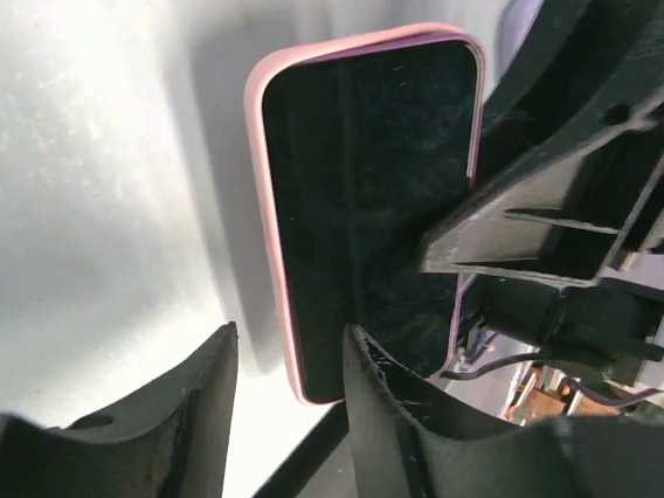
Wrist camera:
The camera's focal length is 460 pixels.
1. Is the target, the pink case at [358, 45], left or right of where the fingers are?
Right, no doubt.
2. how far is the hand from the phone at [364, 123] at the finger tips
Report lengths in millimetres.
70 millimetres in a straight line.
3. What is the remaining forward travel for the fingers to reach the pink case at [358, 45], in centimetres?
About 5 centimetres along the axis.
